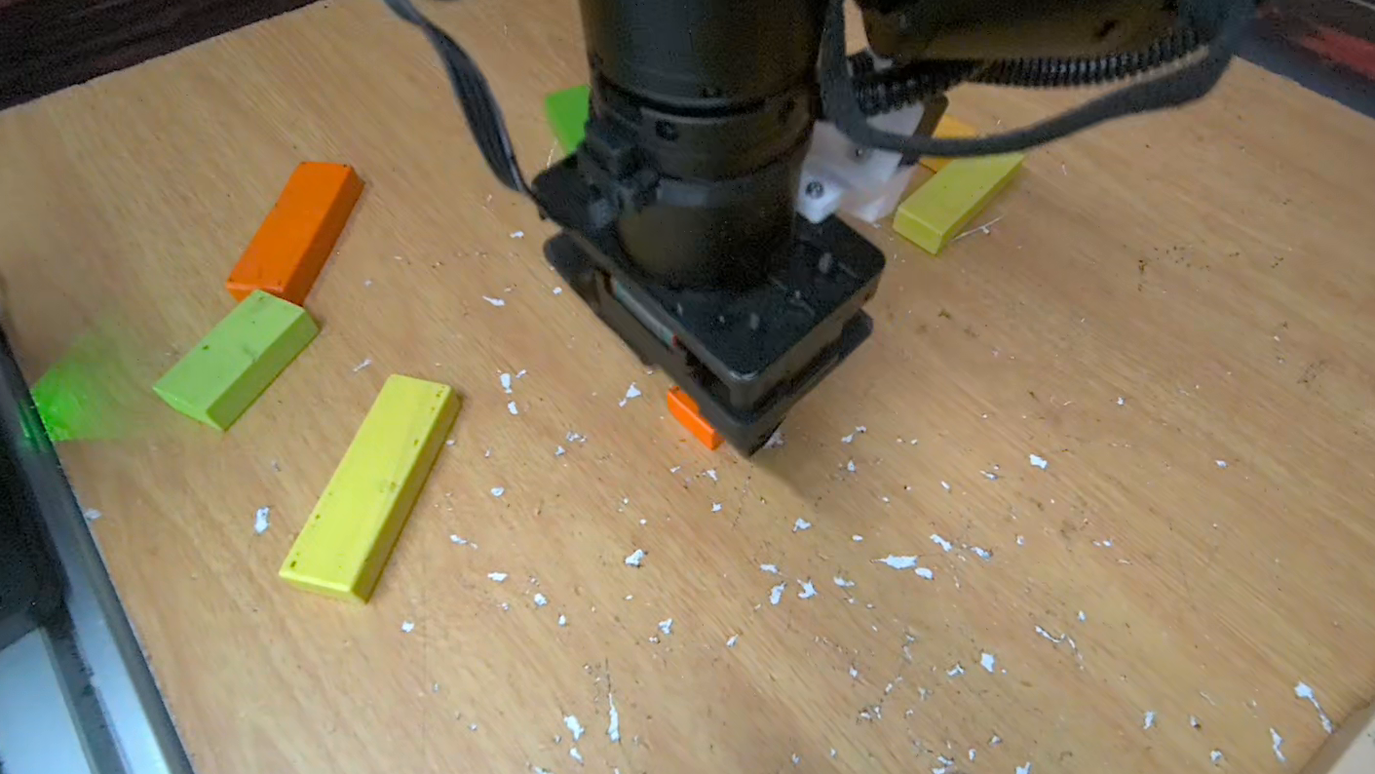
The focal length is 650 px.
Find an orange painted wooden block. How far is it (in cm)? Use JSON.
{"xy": [295, 239], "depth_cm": 32.7}
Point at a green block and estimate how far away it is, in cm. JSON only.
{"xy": [256, 340], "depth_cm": 29.4}
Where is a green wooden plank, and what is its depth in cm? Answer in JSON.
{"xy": [561, 113], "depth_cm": 38.7}
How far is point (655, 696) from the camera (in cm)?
23.5
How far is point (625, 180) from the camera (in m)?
0.17
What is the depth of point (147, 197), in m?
0.36
